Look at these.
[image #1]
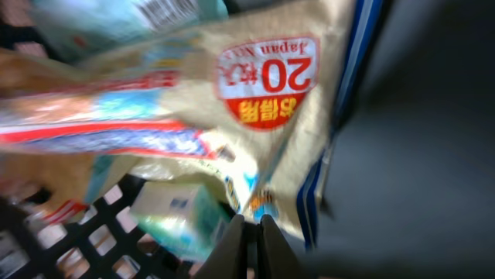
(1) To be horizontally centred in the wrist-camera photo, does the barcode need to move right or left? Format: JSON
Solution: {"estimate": "right"}
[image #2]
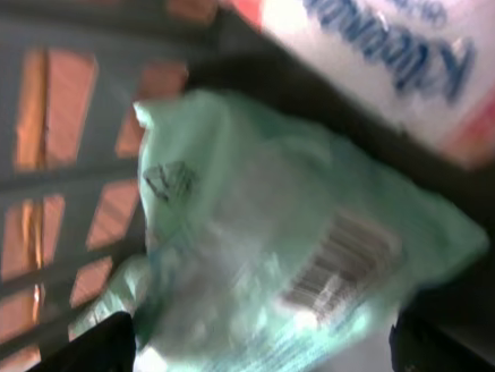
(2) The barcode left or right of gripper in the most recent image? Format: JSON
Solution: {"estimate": "right"}
